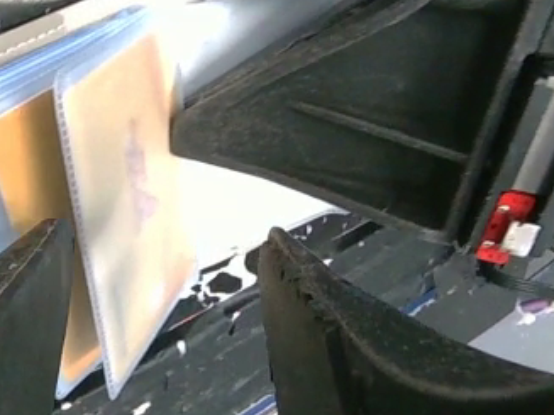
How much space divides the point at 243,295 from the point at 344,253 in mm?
58

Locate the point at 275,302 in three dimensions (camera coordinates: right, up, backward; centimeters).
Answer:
(-0.1, -1.8, -12.9)

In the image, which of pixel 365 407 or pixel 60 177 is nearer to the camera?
pixel 365 407

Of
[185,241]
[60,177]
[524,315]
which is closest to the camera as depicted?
[60,177]

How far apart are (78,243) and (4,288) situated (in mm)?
72

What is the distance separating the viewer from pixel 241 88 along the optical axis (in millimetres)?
176

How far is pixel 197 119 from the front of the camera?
18.2 centimetres

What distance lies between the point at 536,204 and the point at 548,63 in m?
0.034

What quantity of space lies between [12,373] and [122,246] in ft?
0.279

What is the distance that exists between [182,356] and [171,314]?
0.027 metres

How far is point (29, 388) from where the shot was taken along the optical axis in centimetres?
10.8

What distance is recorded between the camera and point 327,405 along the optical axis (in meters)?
0.089

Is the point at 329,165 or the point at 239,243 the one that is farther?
the point at 239,243

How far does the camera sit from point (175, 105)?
190mm

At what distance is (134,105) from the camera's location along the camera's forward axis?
0.561 feet

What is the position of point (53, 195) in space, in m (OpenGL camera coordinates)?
(-0.059, 0.003, -0.169)

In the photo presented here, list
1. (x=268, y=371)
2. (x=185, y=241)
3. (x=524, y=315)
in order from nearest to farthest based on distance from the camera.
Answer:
(x=185, y=241) < (x=268, y=371) < (x=524, y=315)

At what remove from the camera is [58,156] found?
0.544ft

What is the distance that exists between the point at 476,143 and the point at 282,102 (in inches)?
1.92

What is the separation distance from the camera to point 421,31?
0.542ft

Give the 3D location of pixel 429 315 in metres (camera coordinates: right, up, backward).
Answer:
(0.080, -0.058, -0.380)

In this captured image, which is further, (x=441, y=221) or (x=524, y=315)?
(x=524, y=315)

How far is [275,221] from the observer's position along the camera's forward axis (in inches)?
10.09
